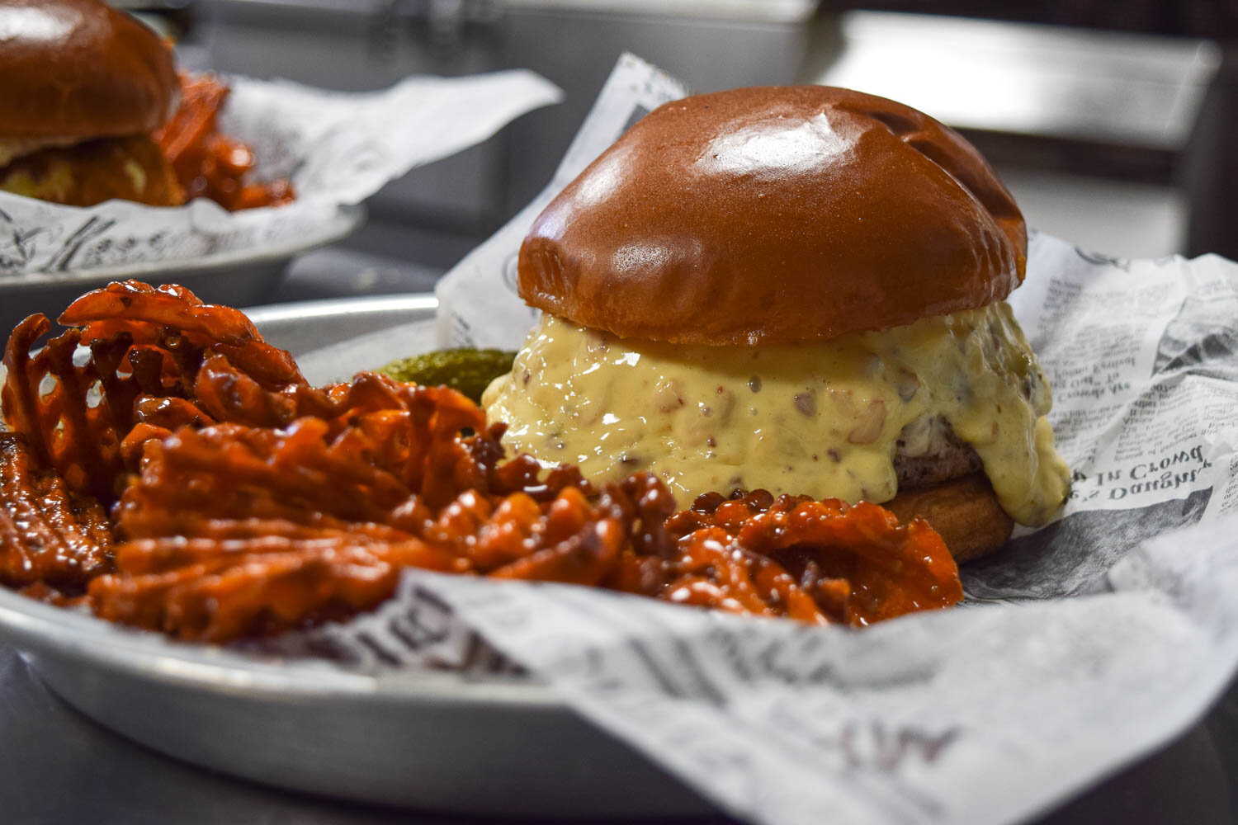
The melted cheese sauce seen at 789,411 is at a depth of 42.5 centimetres.
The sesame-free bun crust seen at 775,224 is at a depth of 41.7 centimetres.
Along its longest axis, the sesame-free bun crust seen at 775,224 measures 10.6 centimetres.
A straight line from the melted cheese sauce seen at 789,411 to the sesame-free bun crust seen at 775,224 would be 4.0 centimetres long.
